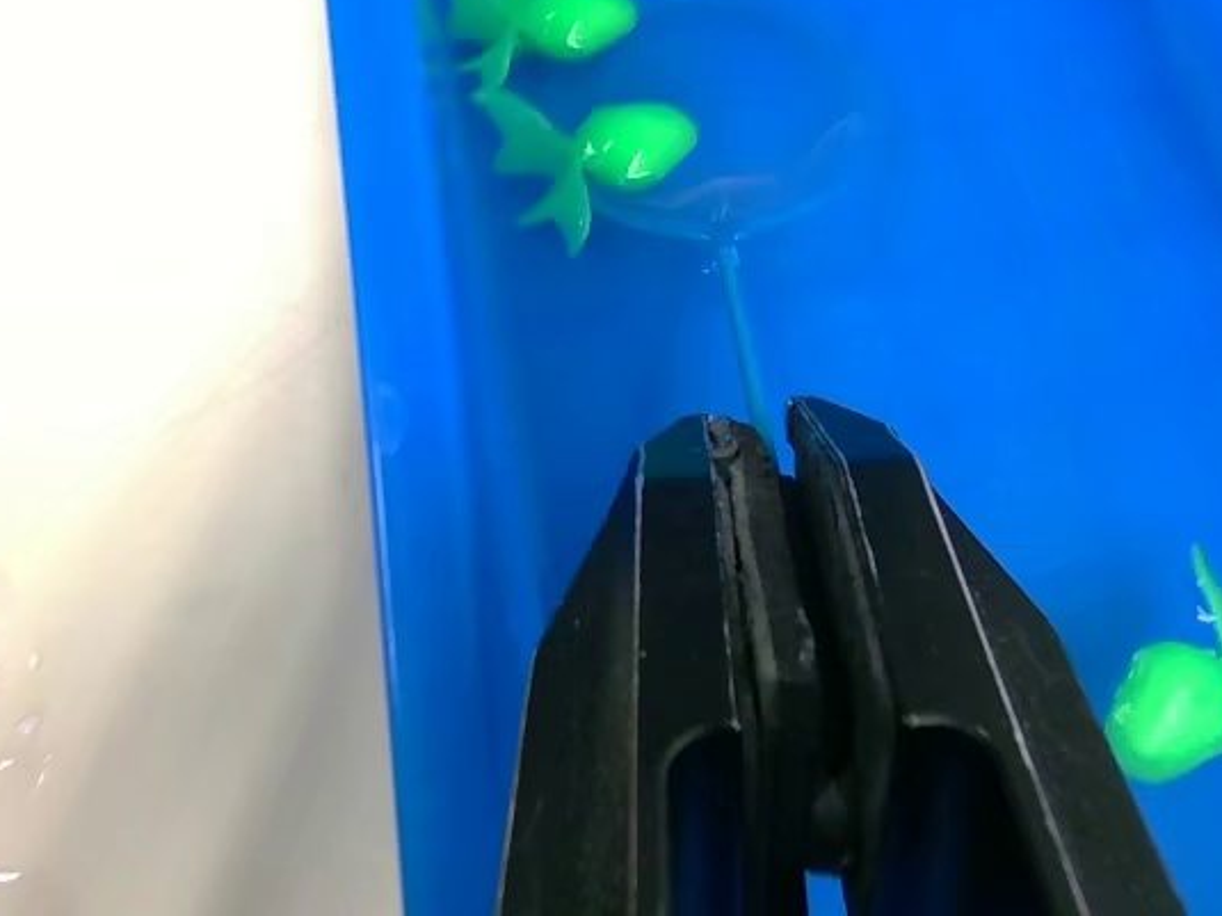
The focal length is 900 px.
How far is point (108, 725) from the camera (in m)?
0.15
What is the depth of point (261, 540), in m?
0.16
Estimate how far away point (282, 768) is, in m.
0.15
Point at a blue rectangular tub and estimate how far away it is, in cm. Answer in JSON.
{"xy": [1104, 240], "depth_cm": 19.0}
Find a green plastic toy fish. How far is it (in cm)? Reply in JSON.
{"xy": [622, 149], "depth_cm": 16.2}
